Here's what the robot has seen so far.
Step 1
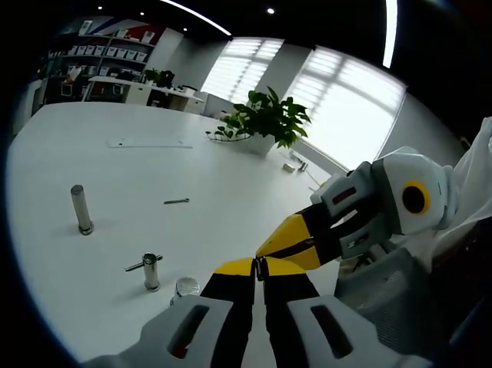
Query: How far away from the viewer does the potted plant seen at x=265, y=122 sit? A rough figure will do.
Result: It's about 30 inches away.
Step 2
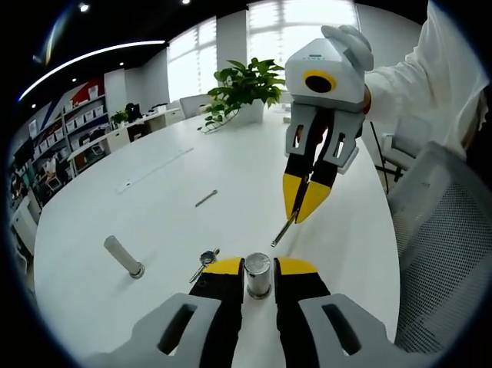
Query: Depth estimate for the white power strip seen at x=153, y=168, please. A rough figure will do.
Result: Its depth is about 16 inches.
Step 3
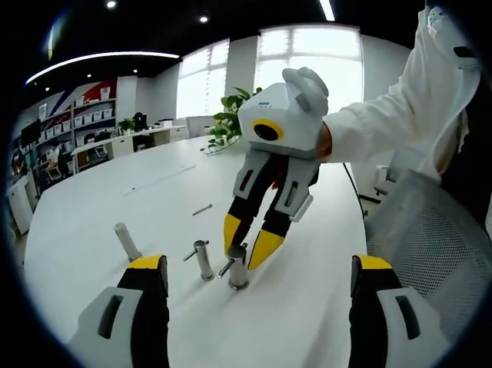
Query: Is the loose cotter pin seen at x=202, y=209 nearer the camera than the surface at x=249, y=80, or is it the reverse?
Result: The loose cotter pin seen at x=202, y=209 is nearer.
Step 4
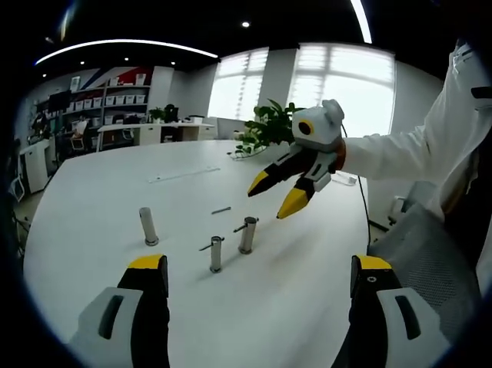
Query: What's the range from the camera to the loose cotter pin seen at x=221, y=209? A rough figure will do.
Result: Maybe 15 inches.
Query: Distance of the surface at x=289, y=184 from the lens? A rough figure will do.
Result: Roughly 24 inches.
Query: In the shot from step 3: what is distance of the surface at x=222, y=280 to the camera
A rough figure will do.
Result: Estimated at 7 inches.
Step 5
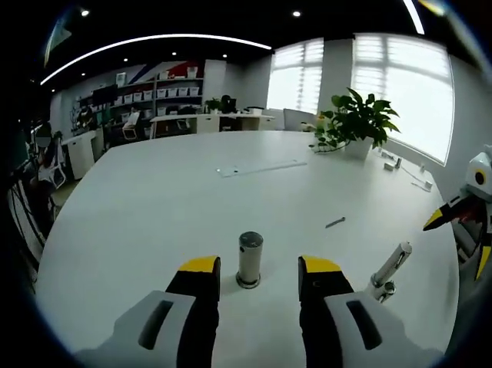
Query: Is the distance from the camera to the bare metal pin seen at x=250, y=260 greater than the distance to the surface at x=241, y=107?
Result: no
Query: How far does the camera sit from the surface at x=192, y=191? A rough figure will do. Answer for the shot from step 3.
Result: That's 16 inches.
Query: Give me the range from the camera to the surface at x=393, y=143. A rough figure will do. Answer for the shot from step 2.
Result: It's 57 inches away.
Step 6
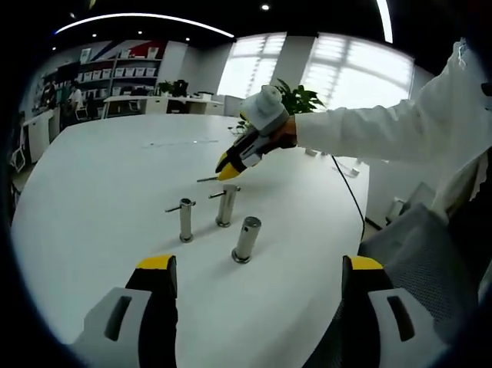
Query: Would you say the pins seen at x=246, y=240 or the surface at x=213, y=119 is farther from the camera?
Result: Farther: the surface at x=213, y=119
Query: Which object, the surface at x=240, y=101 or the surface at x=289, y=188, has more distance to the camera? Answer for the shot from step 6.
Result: The surface at x=240, y=101 is the more distant one.
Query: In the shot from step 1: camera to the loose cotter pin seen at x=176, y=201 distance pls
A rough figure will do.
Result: 11 inches.
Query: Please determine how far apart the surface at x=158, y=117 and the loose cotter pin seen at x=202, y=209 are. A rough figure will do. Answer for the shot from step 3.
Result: It comes to 210 inches.
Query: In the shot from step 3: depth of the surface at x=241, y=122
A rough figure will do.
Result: It's about 6 inches away.
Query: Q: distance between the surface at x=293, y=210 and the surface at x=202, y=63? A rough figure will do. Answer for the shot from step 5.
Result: I'd say 229 inches.
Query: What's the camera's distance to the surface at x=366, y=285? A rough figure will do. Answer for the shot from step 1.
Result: Somewhere near 8 inches.
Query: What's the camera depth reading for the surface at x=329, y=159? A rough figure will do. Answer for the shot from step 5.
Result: Somewhere near 24 inches.
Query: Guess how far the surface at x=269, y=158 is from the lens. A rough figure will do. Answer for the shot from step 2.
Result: Its depth is about 16 inches.
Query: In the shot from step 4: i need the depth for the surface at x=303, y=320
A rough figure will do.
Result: The depth is 6 inches.
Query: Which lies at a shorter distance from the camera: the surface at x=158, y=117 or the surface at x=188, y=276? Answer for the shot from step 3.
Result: The surface at x=188, y=276 is closer to the camera.
